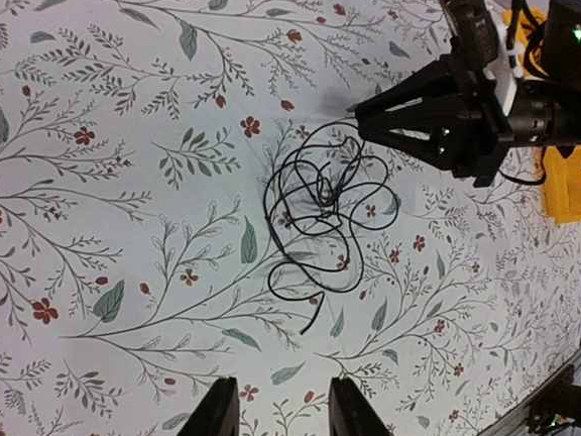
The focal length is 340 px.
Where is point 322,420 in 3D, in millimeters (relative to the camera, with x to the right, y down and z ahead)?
(29, 179, 269)

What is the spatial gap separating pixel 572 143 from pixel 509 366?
338 mm

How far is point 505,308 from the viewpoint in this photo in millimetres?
393

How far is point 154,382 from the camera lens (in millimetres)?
216

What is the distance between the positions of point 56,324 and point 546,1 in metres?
0.935

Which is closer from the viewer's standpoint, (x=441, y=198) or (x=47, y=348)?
(x=47, y=348)

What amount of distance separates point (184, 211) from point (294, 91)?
0.138 meters

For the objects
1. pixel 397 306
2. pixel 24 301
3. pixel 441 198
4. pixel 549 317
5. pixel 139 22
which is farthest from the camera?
pixel 549 317

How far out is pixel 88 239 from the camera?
0.208m

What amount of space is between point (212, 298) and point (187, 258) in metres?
0.034

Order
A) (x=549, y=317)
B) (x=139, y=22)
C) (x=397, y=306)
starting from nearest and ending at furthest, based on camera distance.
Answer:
(x=139, y=22)
(x=397, y=306)
(x=549, y=317)

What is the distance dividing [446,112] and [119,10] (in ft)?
0.871

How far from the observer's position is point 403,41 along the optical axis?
0.349 meters

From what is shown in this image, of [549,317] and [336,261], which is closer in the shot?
[336,261]

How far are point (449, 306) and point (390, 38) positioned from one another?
0.303 metres

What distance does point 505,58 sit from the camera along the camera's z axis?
0.166m

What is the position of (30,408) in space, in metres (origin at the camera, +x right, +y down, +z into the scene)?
(-0.188, 0.139, 0.174)

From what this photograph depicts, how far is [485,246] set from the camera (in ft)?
1.235

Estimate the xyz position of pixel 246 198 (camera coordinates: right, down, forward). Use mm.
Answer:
(-33, -15, 258)

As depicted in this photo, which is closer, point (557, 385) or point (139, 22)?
point (139, 22)

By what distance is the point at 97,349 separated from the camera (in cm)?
20.2

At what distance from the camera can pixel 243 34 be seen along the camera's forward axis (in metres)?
0.267

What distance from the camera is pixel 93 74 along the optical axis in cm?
21.4
